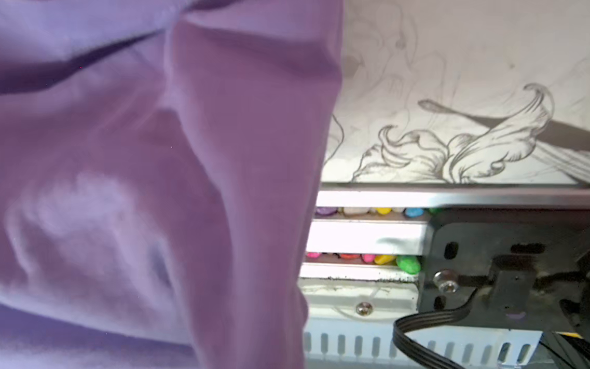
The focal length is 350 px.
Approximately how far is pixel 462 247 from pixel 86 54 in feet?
0.640

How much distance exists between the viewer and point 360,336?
0.233m

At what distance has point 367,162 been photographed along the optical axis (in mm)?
180

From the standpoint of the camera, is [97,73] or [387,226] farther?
[387,226]

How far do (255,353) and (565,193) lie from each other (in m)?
0.175

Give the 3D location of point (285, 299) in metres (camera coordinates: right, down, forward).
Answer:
(-0.003, 0.028, 0.094)

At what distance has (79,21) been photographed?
131 mm

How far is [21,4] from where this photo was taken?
5.00 inches

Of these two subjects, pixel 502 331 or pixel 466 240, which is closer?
pixel 466 240

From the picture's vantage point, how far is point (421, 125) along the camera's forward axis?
0.557 feet

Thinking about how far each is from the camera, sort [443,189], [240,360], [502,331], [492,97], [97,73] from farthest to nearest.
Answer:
[502,331]
[443,189]
[492,97]
[97,73]
[240,360]

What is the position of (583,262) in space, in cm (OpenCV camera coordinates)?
(13.6, 3.4, 18.2)

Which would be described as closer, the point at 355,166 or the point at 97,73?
the point at 97,73

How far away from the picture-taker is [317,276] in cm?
21.7

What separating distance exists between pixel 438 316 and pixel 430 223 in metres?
0.058

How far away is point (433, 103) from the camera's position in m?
0.164

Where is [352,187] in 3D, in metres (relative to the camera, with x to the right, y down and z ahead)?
(0.029, 0.001, 0.188)

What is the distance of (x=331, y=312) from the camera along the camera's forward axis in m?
0.225

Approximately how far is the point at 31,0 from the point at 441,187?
0.199 m

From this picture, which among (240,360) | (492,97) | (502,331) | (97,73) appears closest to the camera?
(240,360)

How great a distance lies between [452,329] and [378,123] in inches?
5.35

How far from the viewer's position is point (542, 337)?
0.231 metres

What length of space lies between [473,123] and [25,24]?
0.198 meters
